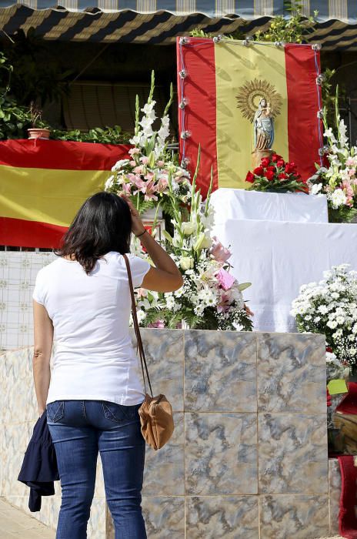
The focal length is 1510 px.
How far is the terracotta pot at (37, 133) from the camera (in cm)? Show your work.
Edge pixels: (27, 133), (50, 133)
True span ≈ 21.3 cm
Span in the image = 50 - 27 = 23 px
Depth = focal length × true span / span in the image = 1510 × 21.3 / 23 = 1398.4 cm
